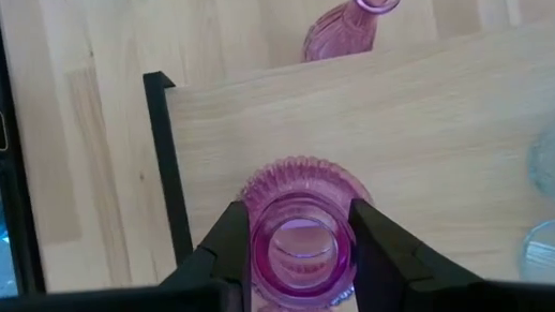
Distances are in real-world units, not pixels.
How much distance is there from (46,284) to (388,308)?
40.7 centimetres

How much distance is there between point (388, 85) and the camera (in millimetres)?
245

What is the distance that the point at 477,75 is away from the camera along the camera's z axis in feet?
0.818

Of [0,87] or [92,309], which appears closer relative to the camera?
[92,309]

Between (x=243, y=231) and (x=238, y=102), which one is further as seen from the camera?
(x=238, y=102)

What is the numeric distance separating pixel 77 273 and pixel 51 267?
0.029 m

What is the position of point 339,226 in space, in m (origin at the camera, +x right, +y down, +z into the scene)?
(0.018, 0.020, 0.101)

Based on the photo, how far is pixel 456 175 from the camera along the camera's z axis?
24.4 cm

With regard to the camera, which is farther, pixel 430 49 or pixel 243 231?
pixel 430 49

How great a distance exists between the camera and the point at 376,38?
39.1cm

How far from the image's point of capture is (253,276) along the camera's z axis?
10.1 centimetres

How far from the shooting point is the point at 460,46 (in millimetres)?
250

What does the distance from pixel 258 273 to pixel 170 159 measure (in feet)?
0.427

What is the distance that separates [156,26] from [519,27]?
0.328m

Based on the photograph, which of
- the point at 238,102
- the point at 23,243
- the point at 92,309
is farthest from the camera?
the point at 23,243

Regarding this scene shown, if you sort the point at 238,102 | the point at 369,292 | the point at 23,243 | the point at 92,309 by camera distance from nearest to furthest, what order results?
the point at 92,309
the point at 369,292
the point at 238,102
the point at 23,243

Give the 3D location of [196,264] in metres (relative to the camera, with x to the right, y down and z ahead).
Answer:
(-0.016, 0.022, 0.069)

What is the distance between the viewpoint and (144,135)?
369mm

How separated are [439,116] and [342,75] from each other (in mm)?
73

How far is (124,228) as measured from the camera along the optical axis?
36.3cm

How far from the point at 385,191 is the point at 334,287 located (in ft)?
0.499

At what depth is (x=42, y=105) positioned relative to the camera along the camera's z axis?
0.364m

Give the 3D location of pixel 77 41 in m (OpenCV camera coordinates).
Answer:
(-0.217, -0.125, 0.369)
